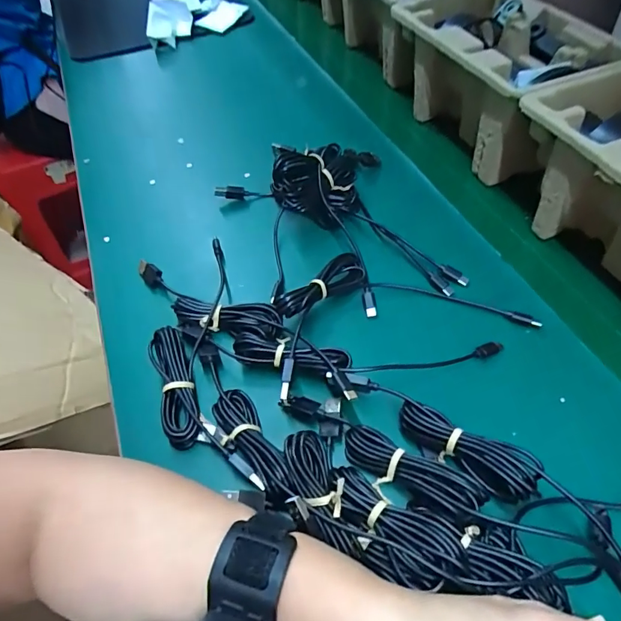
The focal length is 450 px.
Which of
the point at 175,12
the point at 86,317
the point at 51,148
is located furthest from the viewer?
the point at 51,148

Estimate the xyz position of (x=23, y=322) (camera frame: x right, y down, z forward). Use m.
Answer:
(-0.278, 0.012, 0.433)

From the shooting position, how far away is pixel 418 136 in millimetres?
567

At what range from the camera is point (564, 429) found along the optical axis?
323 mm

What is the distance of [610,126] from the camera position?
35.7 centimetres

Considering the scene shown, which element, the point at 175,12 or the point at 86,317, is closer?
the point at 86,317

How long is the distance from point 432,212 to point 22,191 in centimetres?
106.5

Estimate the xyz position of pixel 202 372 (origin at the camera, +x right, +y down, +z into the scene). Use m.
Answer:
(-0.086, 0.050, 0.357)

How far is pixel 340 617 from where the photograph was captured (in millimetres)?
191

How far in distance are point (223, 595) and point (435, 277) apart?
27.9 centimetres

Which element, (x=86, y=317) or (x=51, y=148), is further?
(x=51, y=148)

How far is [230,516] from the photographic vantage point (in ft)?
0.758

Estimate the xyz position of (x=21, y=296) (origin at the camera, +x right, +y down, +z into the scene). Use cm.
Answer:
(-30.4, -1.5, 47.2)

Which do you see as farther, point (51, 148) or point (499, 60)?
point (51, 148)

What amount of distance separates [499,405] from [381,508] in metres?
0.138

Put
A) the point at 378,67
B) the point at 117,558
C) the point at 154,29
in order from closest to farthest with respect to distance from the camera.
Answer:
1. the point at 117,558
2. the point at 378,67
3. the point at 154,29

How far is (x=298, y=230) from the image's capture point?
0.429 m

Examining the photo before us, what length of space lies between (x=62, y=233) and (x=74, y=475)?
1.081 meters

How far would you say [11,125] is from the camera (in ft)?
3.223

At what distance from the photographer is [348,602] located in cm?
19.6

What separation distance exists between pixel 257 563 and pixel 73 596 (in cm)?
9.7

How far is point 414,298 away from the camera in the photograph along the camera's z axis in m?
0.375

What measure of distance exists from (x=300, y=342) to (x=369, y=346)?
0.058m
